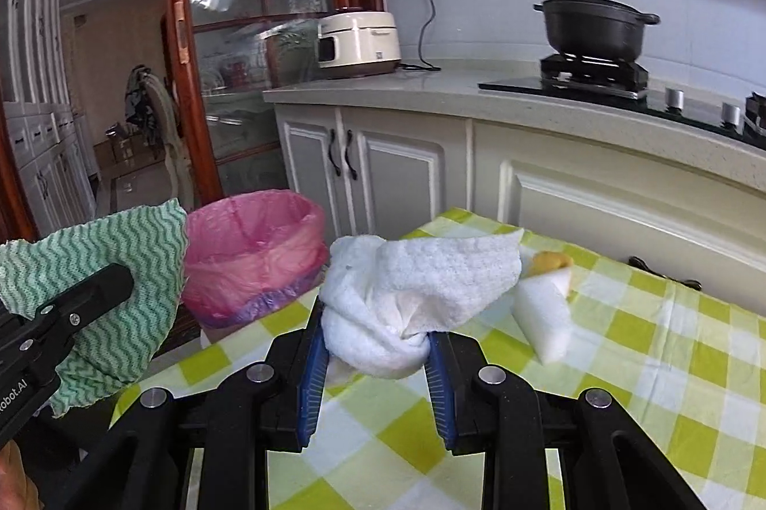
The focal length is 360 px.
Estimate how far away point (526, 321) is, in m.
0.329
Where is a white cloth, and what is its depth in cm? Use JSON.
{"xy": [385, 293], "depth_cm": 9.4}
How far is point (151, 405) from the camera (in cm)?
6.1
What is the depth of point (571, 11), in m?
0.504
